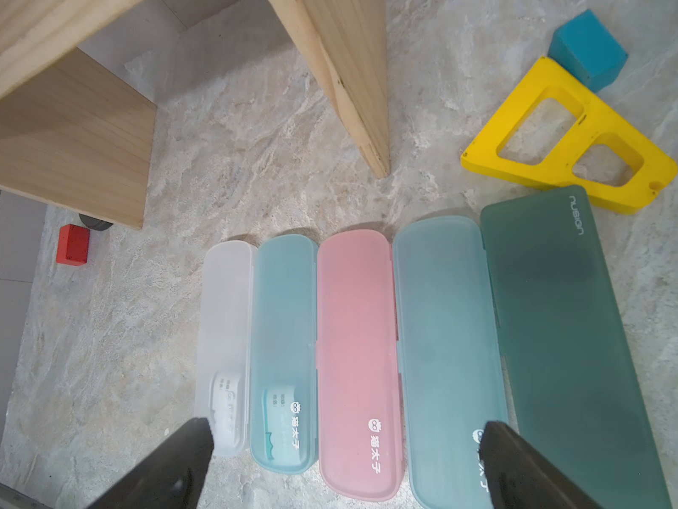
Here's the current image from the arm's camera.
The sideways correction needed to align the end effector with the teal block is 18.0 cm right.
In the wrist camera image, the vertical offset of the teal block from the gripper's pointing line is 13.0 cm up.
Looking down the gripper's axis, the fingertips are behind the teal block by 19.9 cm.
